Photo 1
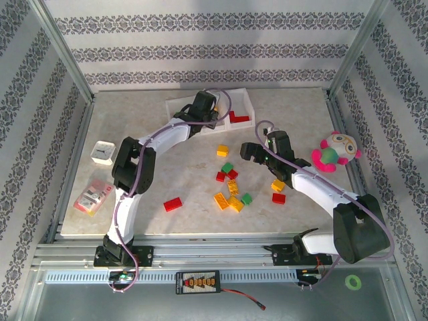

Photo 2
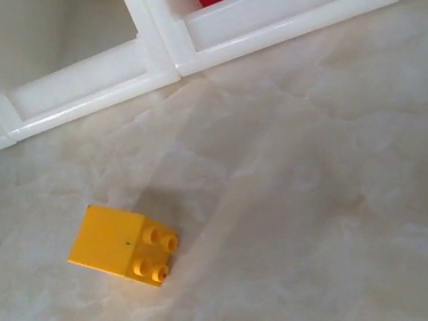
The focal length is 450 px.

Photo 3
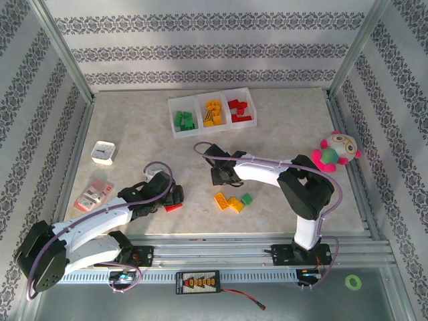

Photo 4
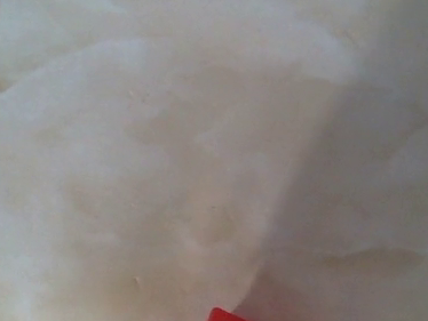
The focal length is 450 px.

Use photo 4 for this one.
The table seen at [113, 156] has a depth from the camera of 10 cm.
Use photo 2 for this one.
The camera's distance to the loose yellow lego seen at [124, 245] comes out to 22 cm.
